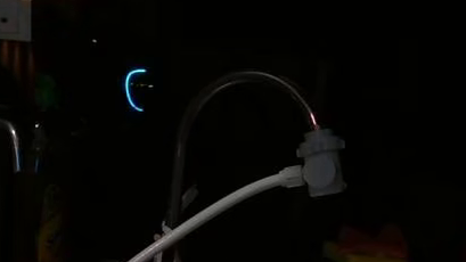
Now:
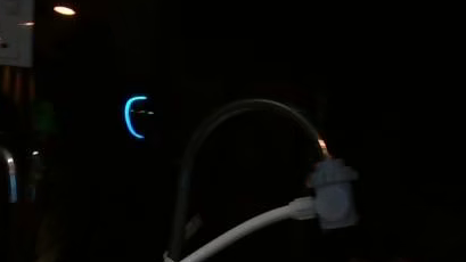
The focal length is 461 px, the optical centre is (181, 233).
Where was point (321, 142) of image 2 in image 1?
[311, 114]
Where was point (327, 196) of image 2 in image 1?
[315, 165]
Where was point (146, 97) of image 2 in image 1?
[145, 70]
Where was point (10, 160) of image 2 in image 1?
[13, 132]
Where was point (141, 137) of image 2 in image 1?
[141, 110]
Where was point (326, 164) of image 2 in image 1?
[314, 134]
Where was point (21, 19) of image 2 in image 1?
out of view
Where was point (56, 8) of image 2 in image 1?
out of view
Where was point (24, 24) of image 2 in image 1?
out of view
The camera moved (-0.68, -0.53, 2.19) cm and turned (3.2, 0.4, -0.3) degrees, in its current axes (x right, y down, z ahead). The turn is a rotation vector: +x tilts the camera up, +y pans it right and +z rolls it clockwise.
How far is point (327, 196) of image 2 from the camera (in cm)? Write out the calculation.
In image 1: (315, 165)
Lens distortion: small
Without the rotation = (315, 165) rotated by (-3.2, -0.4, 0.3) degrees = (311, 192)
Parallax in x = 311 - 327 = -16 px
Pixels from centre = 311 - 181 = 130 px
Depth = (focal length · move right - pixels from centre · move ahead) / parallax = (461 · (-0.68) - 130 · 2.19) / (-16) = (-313.48 - 284.7) / (-16) = -598.18 / (-16) = 37.4 cm
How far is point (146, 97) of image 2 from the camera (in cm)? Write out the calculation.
In image 1: (145, 70)
Lens distortion: small
Without the rotation = (145, 70) rotated by (-3.2, -0.4, 0.3) degrees = (143, 98)
Parallax in x = 143 - 146 = -3 px, too small to triangulate
Depth by eye ≈ 52.3 cm
